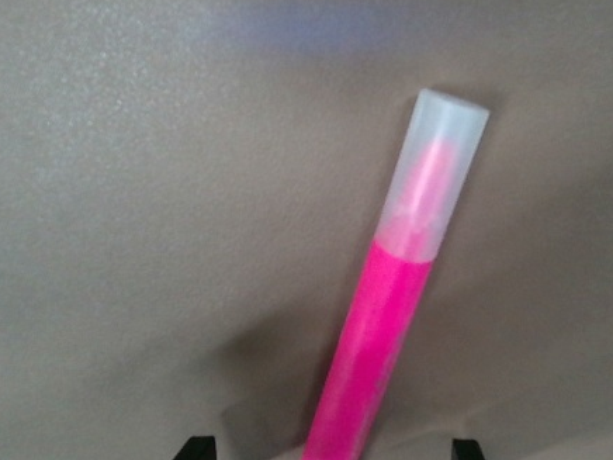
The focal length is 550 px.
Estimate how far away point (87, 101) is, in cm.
12.7
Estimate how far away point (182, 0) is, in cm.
11.8
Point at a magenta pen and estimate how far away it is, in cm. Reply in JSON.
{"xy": [446, 128], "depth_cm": 12.3}
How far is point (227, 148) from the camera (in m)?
0.13
